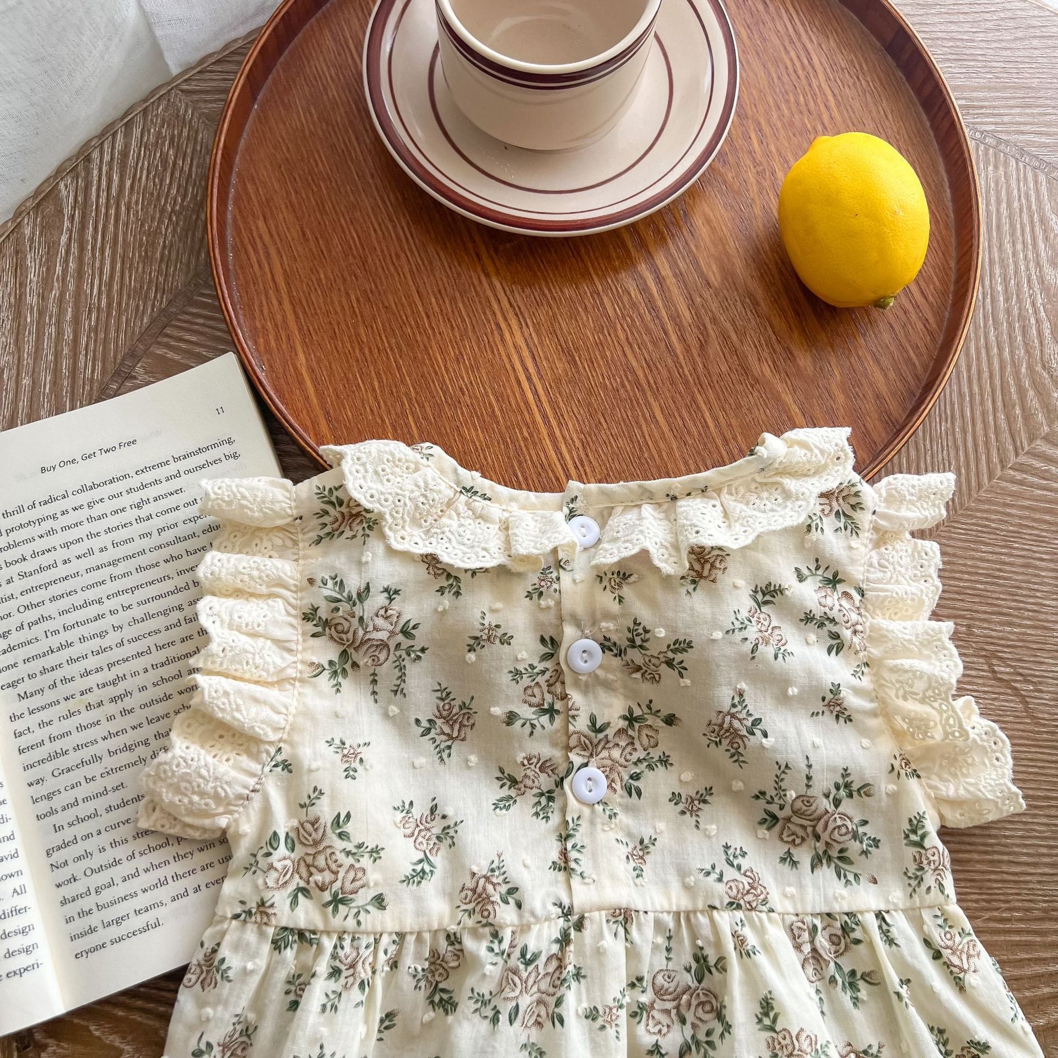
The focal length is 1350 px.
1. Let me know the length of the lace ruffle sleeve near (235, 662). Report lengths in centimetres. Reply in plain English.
The maximum extent of the lace ruffle sleeve near (235, 662) is roughly 13.6 cm.
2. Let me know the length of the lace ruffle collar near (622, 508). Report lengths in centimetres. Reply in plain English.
The maximum extent of the lace ruffle collar near (622, 508) is roughly 18.7 cm.
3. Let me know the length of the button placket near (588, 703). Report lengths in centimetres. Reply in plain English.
The maximum extent of the button placket near (588, 703) is roughly 15.4 cm.
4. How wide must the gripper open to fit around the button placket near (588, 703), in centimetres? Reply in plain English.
In reality, the button placket near (588, 703) is 1.5 cm wide.
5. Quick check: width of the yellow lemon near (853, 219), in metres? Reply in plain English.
The breadth of the yellow lemon near (853, 219) is about 0.057 m.
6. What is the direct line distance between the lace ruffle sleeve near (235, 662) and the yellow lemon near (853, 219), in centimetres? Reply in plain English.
The direct distance between the lace ruffle sleeve near (235, 662) and the yellow lemon near (853, 219) works out to 28.7 cm.
